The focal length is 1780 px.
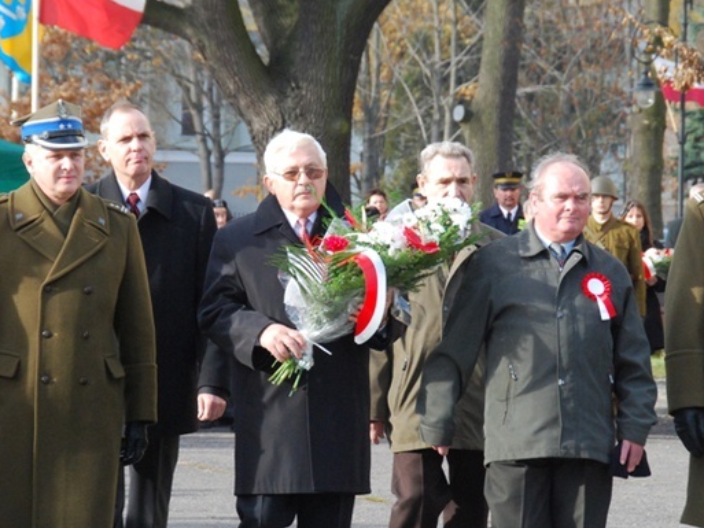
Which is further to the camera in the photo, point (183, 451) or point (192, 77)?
point (192, 77)

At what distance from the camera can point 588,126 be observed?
160 ft

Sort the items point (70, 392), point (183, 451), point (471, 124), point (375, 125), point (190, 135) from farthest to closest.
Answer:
point (190, 135)
point (375, 125)
point (471, 124)
point (183, 451)
point (70, 392)

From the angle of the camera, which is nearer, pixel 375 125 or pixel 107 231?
pixel 107 231

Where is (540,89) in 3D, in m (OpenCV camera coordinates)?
(4.91, -4.55, 46.46)

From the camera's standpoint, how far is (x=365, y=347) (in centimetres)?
660

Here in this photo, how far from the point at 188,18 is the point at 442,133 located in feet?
101

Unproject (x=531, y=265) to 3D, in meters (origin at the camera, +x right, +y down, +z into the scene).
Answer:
(0.66, 0.01, 6.52)

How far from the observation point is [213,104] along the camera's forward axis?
167ft

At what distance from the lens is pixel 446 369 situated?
21.5 feet

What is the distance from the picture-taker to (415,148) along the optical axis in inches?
2031

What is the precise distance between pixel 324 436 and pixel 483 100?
62.6 feet

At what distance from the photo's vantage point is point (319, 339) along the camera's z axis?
20.9ft

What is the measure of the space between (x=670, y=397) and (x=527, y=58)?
41.8 m

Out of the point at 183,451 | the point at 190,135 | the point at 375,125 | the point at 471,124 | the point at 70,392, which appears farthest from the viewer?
the point at 190,135

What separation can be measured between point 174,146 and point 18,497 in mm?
53290

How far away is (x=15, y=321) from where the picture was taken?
6337mm

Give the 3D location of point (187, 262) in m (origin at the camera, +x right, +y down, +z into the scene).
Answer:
(-0.68, -0.01, 7.36)

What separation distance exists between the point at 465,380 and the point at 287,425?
0.68 meters

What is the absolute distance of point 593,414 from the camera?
6348 mm

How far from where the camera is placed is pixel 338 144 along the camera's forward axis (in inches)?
661

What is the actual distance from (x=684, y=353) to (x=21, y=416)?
2431mm

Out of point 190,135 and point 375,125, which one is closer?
point 375,125
